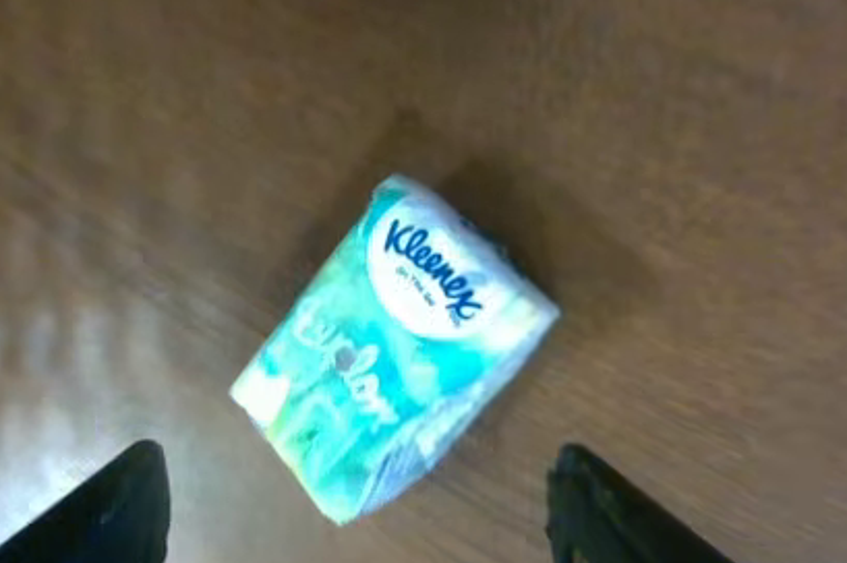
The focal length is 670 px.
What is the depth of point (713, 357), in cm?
15.6
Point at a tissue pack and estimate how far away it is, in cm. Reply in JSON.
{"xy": [392, 342], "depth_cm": 15.7}
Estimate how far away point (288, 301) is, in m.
0.21
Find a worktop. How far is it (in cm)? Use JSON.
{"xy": [734, 108], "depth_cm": 15.7}
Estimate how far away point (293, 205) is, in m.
0.21
